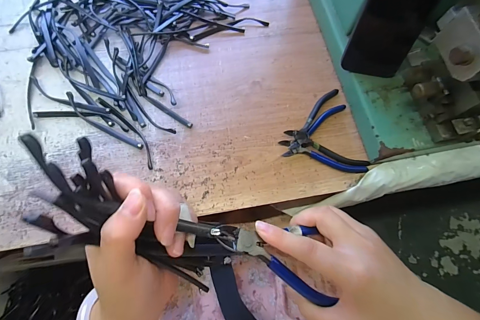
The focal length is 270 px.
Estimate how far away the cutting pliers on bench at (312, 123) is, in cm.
40.0
